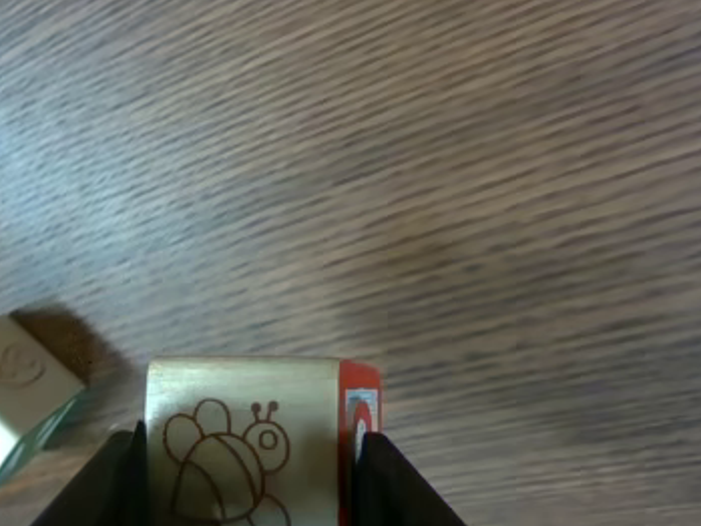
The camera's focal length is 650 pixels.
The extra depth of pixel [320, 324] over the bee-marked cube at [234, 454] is 6.2 centimeters.
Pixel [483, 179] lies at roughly 13.8 centimeters from the camera.
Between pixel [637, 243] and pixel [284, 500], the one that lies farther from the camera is pixel [637, 243].
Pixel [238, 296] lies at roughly 15.3 centimeters from the camera.
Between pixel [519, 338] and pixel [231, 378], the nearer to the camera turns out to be pixel [231, 378].
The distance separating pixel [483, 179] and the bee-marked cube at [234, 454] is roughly 7.8 centimeters.
